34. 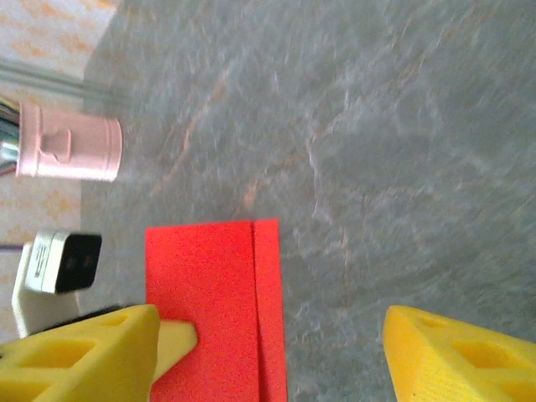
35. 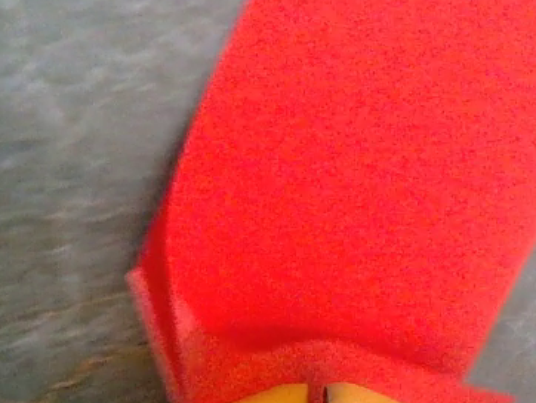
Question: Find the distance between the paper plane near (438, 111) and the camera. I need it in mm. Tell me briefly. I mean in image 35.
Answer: About 94 mm.

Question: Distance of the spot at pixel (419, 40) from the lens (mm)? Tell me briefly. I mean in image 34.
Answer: Depth: 143 mm.

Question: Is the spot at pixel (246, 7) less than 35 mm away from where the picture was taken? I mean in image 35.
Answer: no

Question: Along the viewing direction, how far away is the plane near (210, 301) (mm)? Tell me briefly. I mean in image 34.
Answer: Maybe 219 mm.

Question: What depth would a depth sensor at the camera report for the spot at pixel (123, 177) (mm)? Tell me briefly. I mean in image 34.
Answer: Looks like 444 mm.

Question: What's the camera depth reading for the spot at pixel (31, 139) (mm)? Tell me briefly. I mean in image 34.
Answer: The depth is 385 mm.

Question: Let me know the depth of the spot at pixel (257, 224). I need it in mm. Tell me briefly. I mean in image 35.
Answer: Roughly 79 mm.

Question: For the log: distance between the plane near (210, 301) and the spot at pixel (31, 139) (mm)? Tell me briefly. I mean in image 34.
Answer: Just about 325 mm.

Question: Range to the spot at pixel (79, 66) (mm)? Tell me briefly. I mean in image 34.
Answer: I'd estimate 669 mm.

